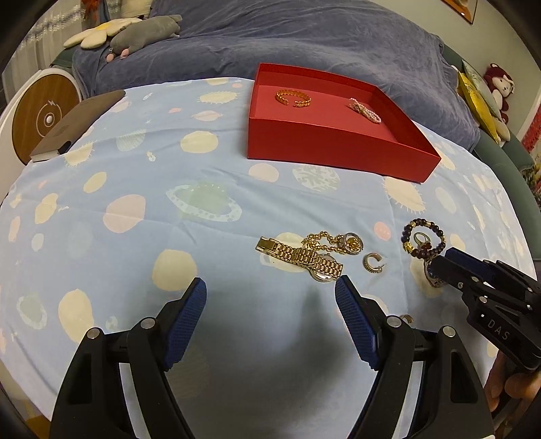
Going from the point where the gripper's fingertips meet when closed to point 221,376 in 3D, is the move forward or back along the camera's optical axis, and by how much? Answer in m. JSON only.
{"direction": "back", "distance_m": 0.026}

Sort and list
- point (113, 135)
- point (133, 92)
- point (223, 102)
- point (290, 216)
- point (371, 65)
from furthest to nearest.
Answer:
1. point (371, 65)
2. point (133, 92)
3. point (223, 102)
4. point (113, 135)
5. point (290, 216)

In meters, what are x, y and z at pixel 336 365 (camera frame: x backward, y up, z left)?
(-0.115, -0.094, -0.044)

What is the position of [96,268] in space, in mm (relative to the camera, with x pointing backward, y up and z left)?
(-126, -35, 145)

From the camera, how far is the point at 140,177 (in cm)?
18.1

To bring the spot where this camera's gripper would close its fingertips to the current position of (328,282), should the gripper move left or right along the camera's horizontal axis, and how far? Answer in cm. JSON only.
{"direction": "right", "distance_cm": 4.2}

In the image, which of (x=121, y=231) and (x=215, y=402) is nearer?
(x=215, y=402)

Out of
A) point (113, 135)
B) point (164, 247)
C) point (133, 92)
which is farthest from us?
point (133, 92)

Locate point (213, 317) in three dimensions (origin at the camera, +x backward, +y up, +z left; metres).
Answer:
(-0.125, -0.059, 0.038)

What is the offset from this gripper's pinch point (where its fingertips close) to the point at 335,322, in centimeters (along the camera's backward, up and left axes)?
(-0.2, -3.2, -4.5)

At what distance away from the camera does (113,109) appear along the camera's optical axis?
0.26 meters

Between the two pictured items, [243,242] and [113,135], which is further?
[113,135]

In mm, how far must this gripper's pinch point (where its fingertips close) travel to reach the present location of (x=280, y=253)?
31

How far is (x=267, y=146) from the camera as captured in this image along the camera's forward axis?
0.643 feet

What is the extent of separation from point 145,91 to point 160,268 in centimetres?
38.8

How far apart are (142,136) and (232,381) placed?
11.07 inches

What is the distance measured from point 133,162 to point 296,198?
186 millimetres

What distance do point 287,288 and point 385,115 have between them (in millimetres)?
356

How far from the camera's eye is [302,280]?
147 millimetres

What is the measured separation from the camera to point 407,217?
7.71 inches

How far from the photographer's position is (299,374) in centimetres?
11.0

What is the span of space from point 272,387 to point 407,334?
9.1cm

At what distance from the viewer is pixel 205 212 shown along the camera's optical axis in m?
0.17

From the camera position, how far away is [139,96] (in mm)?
290

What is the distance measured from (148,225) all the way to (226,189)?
0.08 m

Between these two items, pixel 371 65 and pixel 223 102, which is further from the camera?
pixel 371 65

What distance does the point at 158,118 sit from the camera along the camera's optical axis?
243mm
